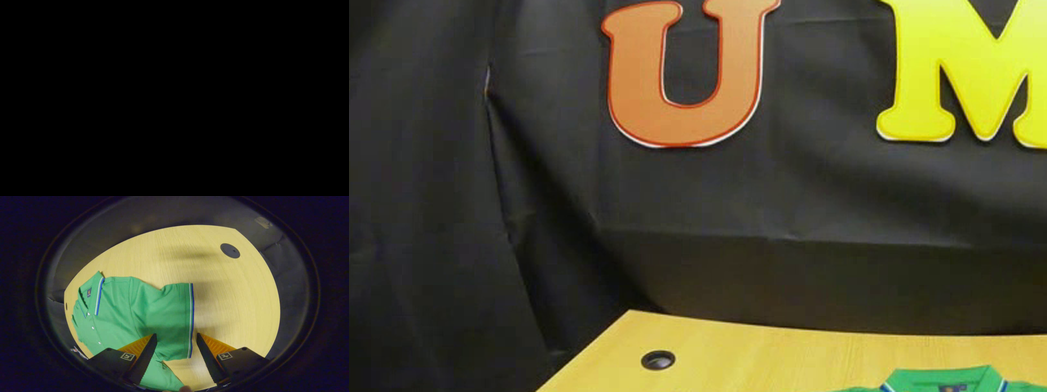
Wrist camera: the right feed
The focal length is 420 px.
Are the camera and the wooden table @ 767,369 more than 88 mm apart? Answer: Yes
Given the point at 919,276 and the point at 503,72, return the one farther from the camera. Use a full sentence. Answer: Comparing the point at 919,276 with the point at 503,72, the object at greater depth is the point at 503,72.
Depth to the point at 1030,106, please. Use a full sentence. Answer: The picture puts the point at 1030,106 at a depth of 160 mm.
